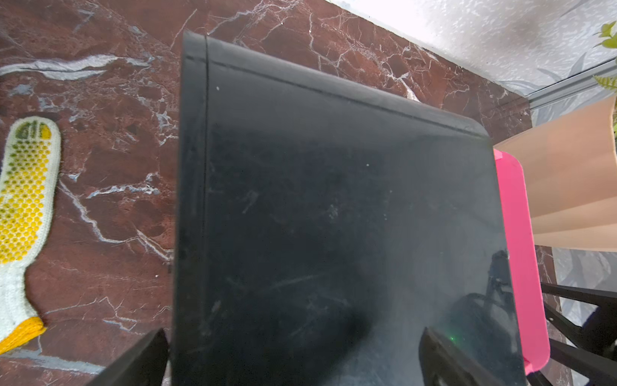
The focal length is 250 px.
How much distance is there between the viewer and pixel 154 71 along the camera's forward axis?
0.248 m

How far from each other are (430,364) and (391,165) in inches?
3.08

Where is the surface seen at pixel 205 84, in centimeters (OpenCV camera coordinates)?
(-3.6, -3.5, 8.7)

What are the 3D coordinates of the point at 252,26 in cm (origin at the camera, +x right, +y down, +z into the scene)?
(-7.1, -19.3, 31.4)

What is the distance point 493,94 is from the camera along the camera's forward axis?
1.942 ft

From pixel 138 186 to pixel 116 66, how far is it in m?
0.110

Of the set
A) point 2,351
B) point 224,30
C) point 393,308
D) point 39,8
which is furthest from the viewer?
point 224,30

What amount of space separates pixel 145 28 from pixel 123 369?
0.971 feet

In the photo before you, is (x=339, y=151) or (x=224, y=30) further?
(x=224, y=30)

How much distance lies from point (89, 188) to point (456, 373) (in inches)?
10.70

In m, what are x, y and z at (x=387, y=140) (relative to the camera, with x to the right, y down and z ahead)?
(0.039, -0.024, 0.130)

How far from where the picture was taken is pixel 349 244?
0.105m

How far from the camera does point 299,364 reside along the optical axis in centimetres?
8.5

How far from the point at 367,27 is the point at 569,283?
73.2cm

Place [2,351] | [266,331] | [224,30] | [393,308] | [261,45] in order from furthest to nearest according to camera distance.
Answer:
[261,45] > [224,30] > [2,351] > [393,308] > [266,331]

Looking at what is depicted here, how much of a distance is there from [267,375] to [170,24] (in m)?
0.319

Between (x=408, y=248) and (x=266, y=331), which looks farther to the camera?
(x=408, y=248)

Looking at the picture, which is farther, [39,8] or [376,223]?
[39,8]

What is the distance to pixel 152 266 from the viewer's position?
22.2 centimetres

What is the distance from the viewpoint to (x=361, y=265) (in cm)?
10.5

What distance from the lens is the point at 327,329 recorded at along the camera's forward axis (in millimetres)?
92

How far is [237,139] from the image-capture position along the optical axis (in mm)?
89

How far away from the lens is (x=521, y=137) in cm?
42.3
